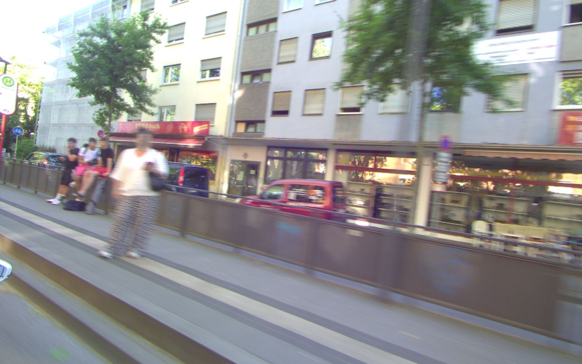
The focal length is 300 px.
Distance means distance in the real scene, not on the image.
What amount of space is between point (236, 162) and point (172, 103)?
23.2ft

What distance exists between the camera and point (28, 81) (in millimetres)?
48797

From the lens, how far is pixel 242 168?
61.3 ft

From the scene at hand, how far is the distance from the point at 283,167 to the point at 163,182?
38.9 feet

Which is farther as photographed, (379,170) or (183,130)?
(183,130)

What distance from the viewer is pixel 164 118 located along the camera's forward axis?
21.4 meters

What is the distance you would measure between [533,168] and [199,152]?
1730 cm

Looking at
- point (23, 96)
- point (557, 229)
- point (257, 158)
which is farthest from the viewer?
point (23, 96)

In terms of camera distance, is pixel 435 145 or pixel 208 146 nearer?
pixel 435 145

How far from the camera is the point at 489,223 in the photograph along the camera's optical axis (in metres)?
11.1

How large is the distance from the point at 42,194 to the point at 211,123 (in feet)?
34.1

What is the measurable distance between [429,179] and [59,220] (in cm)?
1191

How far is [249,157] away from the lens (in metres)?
17.0

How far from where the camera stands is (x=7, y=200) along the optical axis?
729cm

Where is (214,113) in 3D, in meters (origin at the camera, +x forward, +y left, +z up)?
(18.82, 4.88, 4.61)

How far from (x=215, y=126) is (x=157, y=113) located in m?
6.09

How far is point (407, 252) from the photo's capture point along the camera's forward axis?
373 centimetres

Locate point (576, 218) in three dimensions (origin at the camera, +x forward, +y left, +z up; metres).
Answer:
(10.01, -9.51, -0.90)

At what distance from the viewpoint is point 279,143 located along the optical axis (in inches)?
577

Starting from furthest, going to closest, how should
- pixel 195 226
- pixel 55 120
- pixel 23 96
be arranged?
pixel 23 96
pixel 55 120
pixel 195 226

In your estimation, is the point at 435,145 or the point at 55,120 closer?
the point at 435,145

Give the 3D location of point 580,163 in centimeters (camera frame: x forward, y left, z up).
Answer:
(1031, -992, 90)

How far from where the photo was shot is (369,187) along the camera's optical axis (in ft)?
46.1
